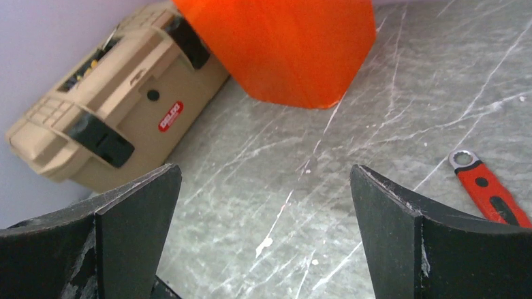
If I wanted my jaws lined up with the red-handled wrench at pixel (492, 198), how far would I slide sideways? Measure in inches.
For the red-handled wrench at pixel (492, 198): 9.8 in right.
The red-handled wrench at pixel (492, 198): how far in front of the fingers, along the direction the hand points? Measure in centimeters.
Something like 7.6 cm.
